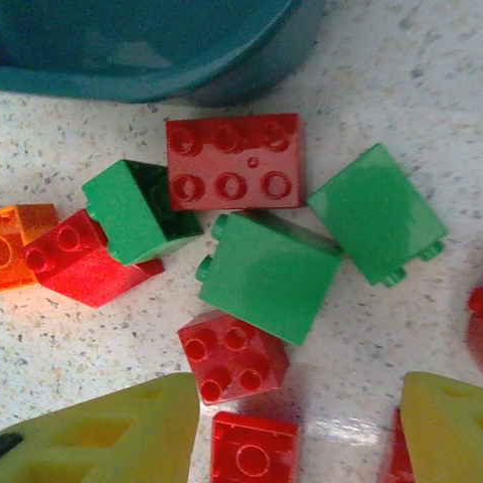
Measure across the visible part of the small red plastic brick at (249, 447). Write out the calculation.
Actual size ≈ 3.2 cm
Edge pixels: (212, 446), (297, 450)
Size in the image = √((297 - 212)² + (450 - 446)²) = 85 px
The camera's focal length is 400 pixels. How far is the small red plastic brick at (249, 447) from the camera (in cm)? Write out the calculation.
Depth = focal length · actual size / size in the image = 400 · 3.2 / 85 = 15.1 cm
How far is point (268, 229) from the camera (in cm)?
12.5
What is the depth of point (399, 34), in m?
0.139
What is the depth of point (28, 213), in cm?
15.3
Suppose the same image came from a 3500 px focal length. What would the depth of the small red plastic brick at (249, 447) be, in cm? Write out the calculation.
Depth = focal length · actual size / size in the image = 3500 · 3.2 / 85 = 131.8 cm
